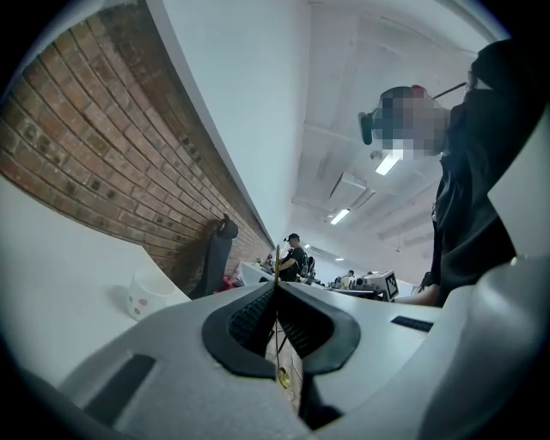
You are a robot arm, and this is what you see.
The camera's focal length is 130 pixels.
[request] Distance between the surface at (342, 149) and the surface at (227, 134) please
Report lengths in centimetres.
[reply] Around 218.1 cm, point to point.
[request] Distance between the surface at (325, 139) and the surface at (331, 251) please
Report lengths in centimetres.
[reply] Around 382.0 cm, point to point.
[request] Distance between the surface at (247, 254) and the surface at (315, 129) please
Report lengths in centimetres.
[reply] Around 246.4 cm, point to point.
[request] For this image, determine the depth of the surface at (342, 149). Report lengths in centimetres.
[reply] It's about 203.4 cm away.
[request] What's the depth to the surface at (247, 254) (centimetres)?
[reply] Roughly 224.6 cm.
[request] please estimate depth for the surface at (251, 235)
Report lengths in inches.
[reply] Looks like 80.7 in.
